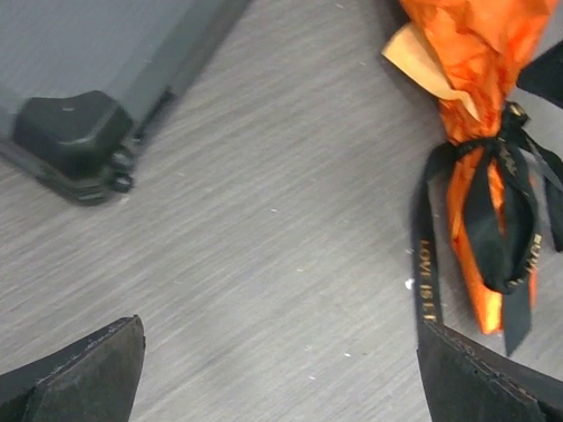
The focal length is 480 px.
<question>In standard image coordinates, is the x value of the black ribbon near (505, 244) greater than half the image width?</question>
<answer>yes</answer>
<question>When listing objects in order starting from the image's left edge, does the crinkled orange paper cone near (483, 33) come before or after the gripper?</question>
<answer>after</answer>
